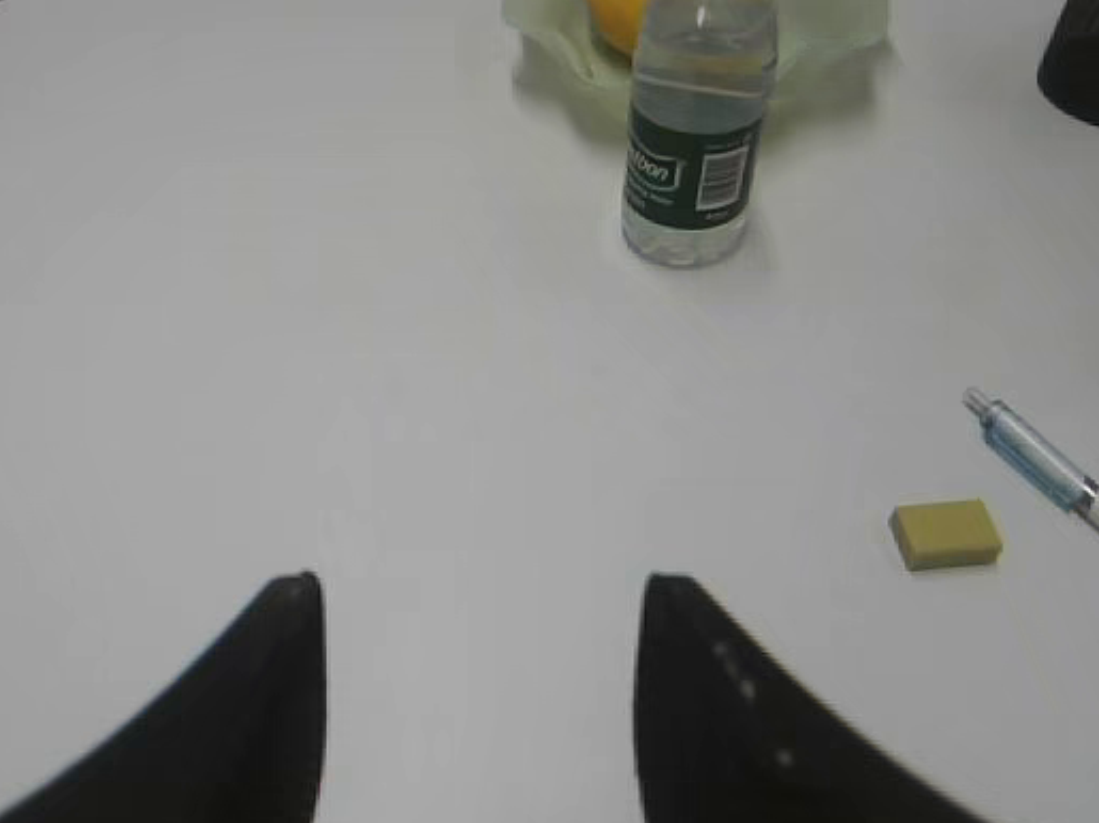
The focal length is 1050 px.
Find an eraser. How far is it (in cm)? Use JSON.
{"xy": [946, 531], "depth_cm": 38.2}
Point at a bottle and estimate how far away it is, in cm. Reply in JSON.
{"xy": [694, 133], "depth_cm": 43.7}
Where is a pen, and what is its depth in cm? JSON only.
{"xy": [1053, 478], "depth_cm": 40.0}
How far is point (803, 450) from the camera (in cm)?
42.1
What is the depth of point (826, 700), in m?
0.35
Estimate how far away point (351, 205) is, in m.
0.54
